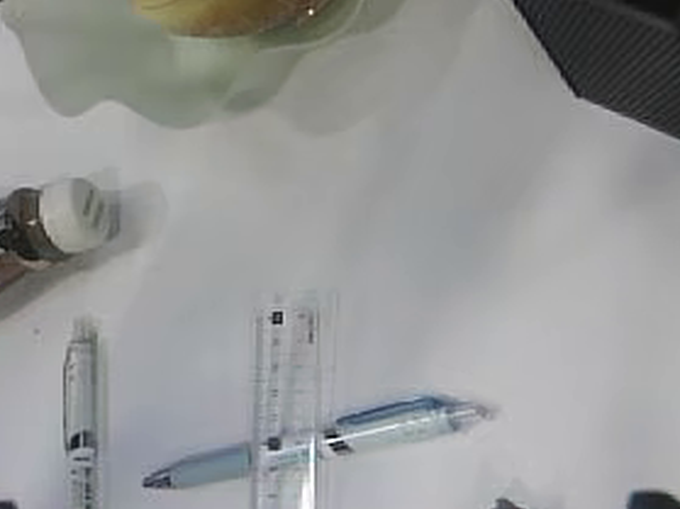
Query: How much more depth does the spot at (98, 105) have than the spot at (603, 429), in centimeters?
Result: about 17.1cm
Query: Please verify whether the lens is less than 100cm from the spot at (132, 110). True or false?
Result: true
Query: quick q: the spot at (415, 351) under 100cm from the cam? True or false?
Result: true
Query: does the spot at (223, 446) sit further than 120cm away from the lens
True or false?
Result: false
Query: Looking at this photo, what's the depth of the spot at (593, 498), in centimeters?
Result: about 41.6cm
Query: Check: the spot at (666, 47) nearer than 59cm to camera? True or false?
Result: true
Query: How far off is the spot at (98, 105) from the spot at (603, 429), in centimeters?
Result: about 30.4cm
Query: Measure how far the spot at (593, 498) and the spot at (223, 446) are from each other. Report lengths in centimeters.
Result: about 15.6cm
